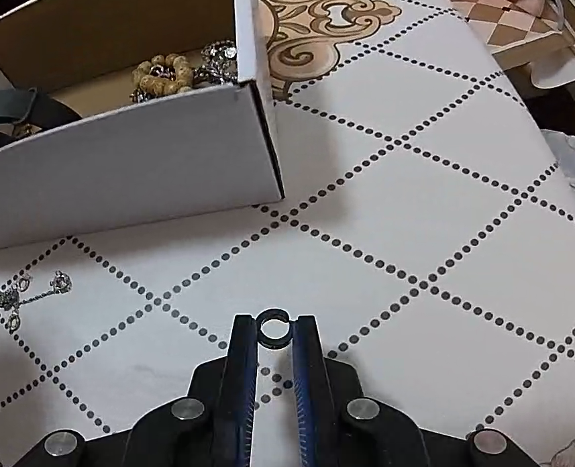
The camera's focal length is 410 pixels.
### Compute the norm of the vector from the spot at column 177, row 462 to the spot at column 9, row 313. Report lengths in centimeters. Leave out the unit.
16.0

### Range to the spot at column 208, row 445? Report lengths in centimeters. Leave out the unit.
7.0

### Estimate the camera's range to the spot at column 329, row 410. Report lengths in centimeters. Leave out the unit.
7.8

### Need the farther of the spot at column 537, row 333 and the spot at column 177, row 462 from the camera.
spot at column 537, row 333

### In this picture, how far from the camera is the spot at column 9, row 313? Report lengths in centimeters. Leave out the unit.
17.1

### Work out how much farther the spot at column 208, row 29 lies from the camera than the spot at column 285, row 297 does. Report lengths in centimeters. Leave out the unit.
5.8

